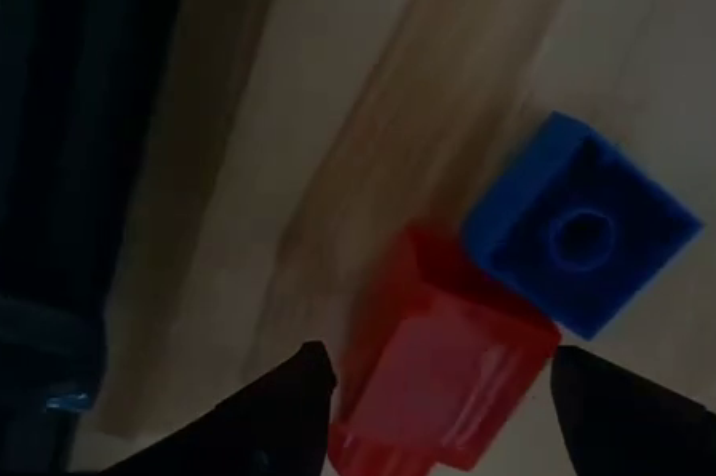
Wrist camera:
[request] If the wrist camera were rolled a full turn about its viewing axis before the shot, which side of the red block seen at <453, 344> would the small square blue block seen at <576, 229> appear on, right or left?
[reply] right
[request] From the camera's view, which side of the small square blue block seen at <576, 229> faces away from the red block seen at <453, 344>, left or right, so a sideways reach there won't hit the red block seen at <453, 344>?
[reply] right
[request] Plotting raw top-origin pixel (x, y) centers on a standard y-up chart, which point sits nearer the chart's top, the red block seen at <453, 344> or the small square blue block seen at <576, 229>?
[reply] the red block
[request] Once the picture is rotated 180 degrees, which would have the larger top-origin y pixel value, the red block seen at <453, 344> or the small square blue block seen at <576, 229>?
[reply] the small square blue block
